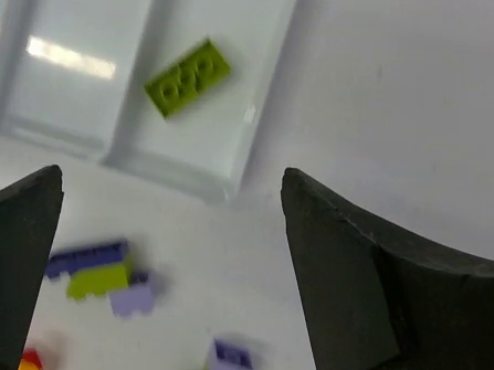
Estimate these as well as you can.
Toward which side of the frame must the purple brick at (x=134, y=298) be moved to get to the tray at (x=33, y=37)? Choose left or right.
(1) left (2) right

1

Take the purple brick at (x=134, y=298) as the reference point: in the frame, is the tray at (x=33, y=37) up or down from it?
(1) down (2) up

2

